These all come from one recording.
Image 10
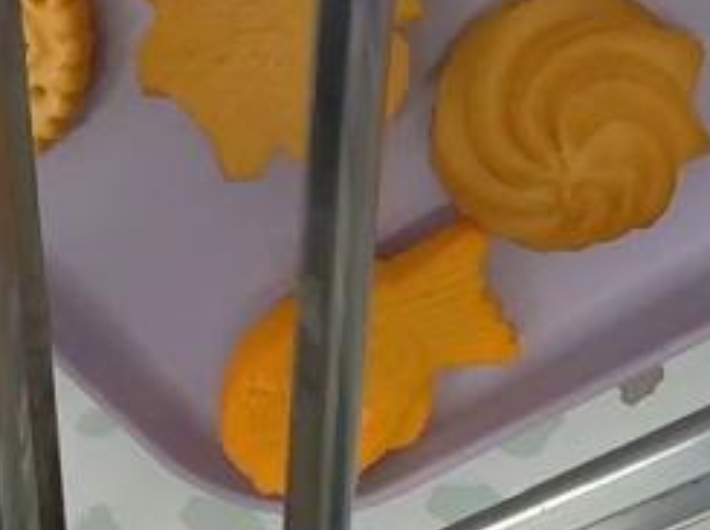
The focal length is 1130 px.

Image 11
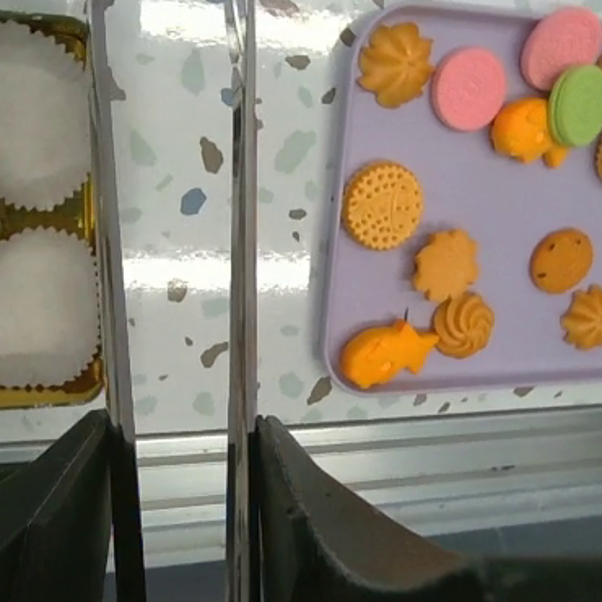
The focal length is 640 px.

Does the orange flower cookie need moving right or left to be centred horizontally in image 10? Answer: left
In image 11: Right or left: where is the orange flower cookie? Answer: right
